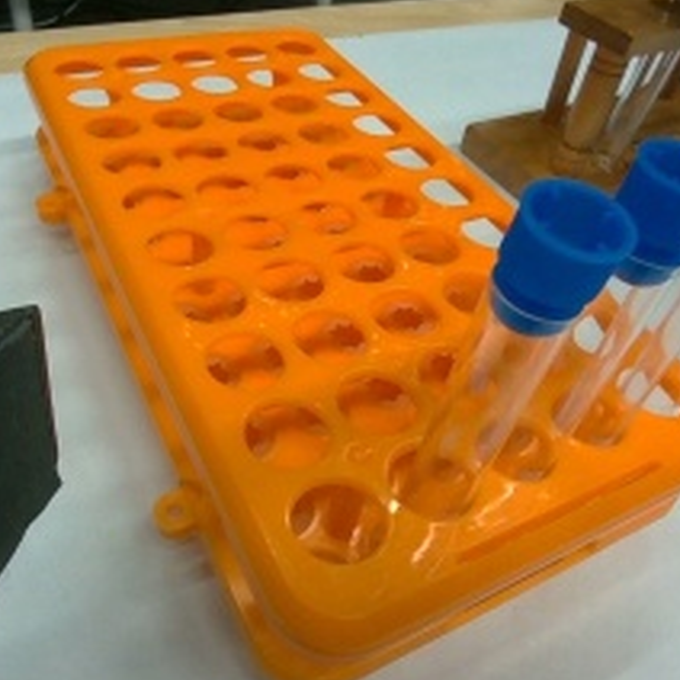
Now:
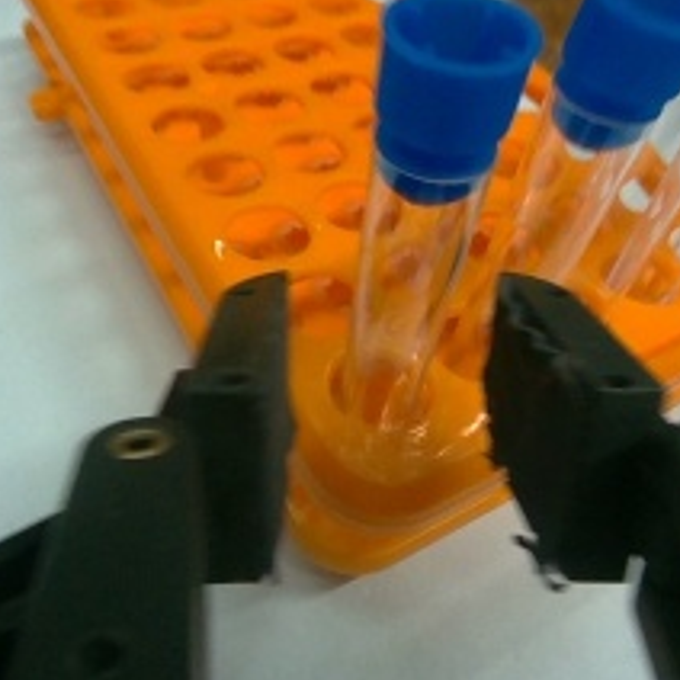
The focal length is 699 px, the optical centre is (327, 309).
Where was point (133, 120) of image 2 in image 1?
[129, 242]
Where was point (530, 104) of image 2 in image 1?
[492, 235]
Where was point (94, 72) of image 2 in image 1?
[97, 191]
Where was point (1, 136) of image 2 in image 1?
[6, 233]
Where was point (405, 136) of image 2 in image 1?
moved
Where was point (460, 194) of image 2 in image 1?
moved
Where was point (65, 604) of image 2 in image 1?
on the gripper
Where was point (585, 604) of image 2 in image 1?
out of view
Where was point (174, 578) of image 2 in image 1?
on the gripper
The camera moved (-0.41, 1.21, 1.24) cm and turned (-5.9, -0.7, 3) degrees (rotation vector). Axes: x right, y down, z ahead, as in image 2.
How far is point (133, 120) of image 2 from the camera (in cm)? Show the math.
Match in image 1: (129, 242)
Lens distortion: small
Without the rotation = (129, 242) rotated by (5.9, 0.7, -3) degrees = (130, 179)
Shift in y = 179 − 120 = 59 px
Pixels from centre = 179 − 309 = -130 px
Depth = (focal length × move down − pixels from centre × move ahead) / shift = (699 × 1.21 − (-130) × 1.24) / 59 = (845.79 − (-161.2)) / 59 = 1006.99 / 59 = 17.1 cm
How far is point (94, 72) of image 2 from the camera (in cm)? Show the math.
Match in image 1: (97, 191)
Lens distortion: small
Without the rotation = (97, 191) rotated by (5.9, 0.7, -3) degrees = (94, 128)
Shift in y = 128 − 72 = 56 px
Pixels from centre = 128 − 309 = -181 px
Depth = (focal length × move down − pixels from centre × move ahead) / shift = (699 × 1.21 − (-181) × 1.24) / 56 = (845.79 − (-224.44)) / 56 = 1070.23 / 56 = 19.1 cm
